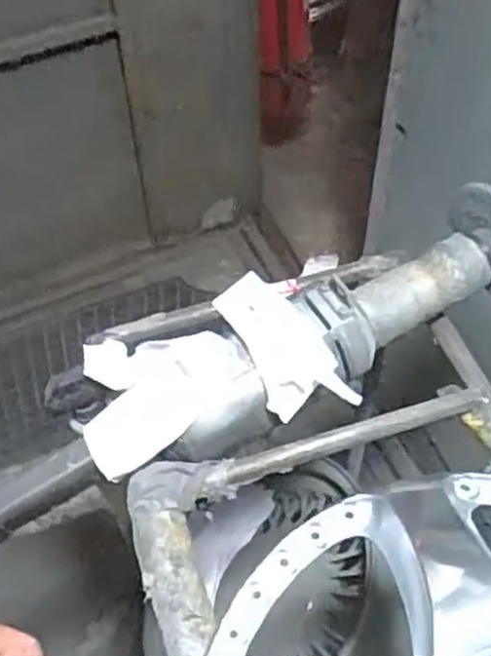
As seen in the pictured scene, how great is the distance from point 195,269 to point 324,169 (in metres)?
0.433

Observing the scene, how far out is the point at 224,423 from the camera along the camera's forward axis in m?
0.645

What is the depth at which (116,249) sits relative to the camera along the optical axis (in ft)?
5.484

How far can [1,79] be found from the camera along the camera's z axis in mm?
1387

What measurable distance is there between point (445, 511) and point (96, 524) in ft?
2.993

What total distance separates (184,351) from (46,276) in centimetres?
102.0

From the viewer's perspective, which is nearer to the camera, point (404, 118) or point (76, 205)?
point (404, 118)

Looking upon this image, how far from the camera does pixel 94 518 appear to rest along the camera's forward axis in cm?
139.6

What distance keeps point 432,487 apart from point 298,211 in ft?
4.483

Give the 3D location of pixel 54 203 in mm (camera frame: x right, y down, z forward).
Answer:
(-390, -253, 1568)

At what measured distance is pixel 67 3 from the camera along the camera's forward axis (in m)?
1.347

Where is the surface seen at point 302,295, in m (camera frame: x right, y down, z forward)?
(0.049, -0.028, 0.667)

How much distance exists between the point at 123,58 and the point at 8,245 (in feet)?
1.426

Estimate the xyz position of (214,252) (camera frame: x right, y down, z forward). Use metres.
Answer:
(-0.070, -0.169, 1.743)

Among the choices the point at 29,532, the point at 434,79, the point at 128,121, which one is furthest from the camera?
the point at 128,121

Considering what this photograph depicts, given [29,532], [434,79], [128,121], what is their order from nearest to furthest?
[434,79] < [29,532] < [128,121]

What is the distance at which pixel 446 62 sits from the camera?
972 mm

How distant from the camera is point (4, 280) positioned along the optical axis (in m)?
1.584

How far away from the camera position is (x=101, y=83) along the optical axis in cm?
146.7

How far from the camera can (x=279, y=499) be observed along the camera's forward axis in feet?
3.456

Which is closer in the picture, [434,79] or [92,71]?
[434,79]

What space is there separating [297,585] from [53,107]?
98.2 centimetres

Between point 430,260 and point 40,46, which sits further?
point 40,46
